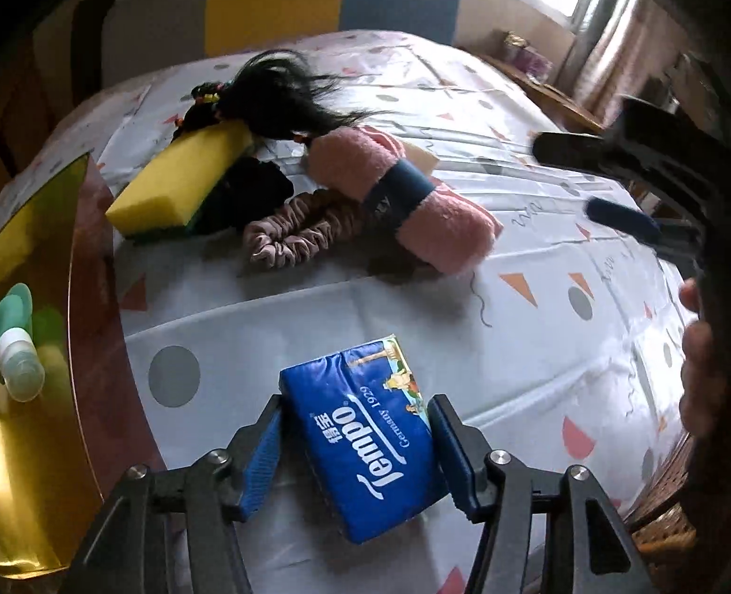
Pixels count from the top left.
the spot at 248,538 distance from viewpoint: 87 millimeters
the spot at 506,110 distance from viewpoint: 368 millimeters
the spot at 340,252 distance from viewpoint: 174 millimeters
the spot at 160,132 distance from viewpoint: 232 millimeters
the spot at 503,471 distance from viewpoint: 64 millimeters
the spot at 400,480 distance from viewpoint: 85 millimeters
